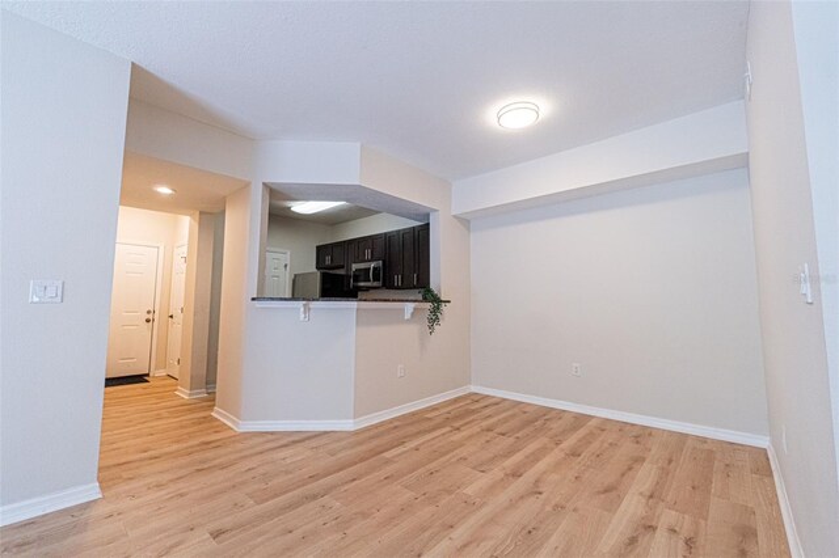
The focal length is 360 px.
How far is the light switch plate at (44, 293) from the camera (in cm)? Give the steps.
Opposite edges: (28, 292), (63, 292)
Real span ~ 18.2 cm
Apparent span = 63 - 28 = 35 px
Distance = focal length * real span / apparent span = 360 * 18.2 / 35 = 187.2 cm
